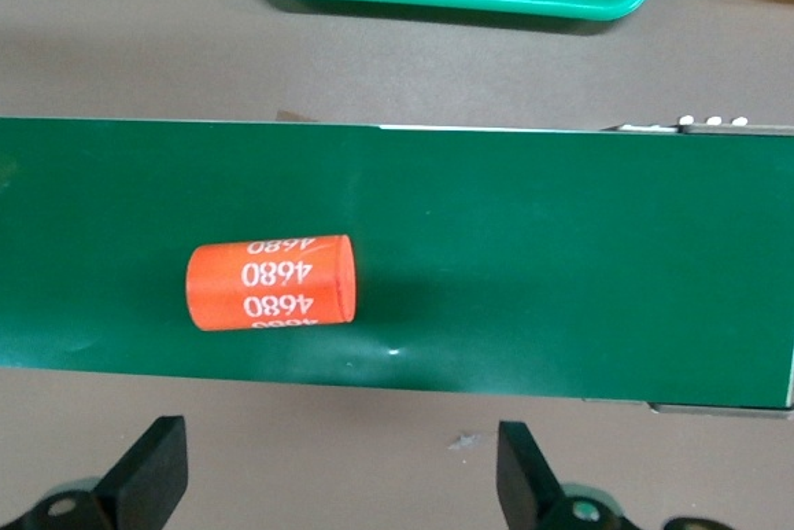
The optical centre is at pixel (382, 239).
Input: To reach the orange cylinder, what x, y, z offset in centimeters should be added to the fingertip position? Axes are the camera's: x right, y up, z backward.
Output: (-3.3, 3.8, -10.4)
